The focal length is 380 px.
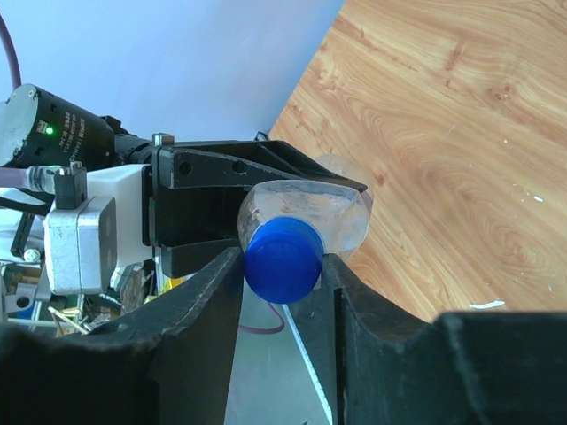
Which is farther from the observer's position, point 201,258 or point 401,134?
point 401,134

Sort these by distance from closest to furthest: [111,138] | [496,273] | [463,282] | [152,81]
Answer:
[111,138], [496,273], [463,282], [152,81]

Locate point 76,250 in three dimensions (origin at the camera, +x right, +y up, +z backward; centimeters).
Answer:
(-9.5, -1.7, -17.7)

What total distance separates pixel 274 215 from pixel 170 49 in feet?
1.99

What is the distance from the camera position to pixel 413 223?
43.6 centimetres

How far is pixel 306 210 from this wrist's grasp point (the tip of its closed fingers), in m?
0.04

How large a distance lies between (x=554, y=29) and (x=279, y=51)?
47.8 centimetres

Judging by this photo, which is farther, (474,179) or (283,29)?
(283,29)

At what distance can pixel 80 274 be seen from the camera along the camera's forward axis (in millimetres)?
180

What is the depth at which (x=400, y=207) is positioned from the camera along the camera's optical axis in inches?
17.99

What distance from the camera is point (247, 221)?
19.0 centimetres

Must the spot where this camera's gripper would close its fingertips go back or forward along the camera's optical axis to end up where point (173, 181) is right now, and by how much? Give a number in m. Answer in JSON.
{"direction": "forward", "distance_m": 0.059}

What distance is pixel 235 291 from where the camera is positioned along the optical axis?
0.13 metres

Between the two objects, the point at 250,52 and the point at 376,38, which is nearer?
the point at 376,38

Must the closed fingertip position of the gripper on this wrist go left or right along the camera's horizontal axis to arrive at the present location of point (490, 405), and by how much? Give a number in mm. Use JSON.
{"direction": "right", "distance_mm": 17}

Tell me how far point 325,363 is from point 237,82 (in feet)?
1.75

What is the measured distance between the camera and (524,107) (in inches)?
14.12

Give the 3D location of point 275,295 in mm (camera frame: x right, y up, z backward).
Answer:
(-3, -31, -142)

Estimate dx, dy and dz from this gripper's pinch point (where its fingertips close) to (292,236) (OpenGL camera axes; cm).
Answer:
(0.4, 0.8, 1.0)

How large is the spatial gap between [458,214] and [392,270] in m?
0.10

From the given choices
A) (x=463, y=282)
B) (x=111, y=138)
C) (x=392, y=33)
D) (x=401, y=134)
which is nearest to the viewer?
(x=111, y=138)

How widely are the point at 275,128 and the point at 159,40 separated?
0.868 ft

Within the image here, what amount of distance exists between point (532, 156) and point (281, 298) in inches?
12.51

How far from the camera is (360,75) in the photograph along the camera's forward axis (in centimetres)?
58.9

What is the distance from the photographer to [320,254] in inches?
5.67

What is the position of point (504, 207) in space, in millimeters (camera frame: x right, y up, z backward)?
(210, 5, -352)

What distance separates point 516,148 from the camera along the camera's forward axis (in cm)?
35.7
